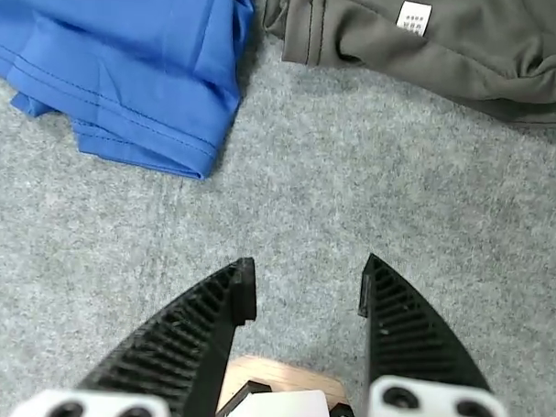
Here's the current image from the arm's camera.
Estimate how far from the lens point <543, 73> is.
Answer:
226 millimetres from the camera.
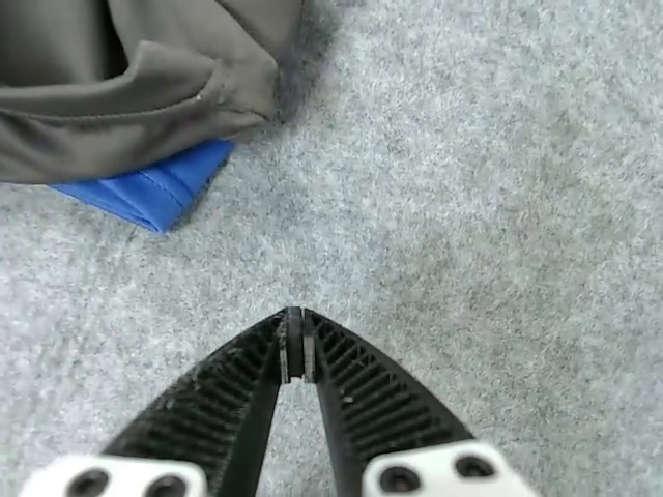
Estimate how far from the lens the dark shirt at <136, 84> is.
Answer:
116 millimetres from the camera.
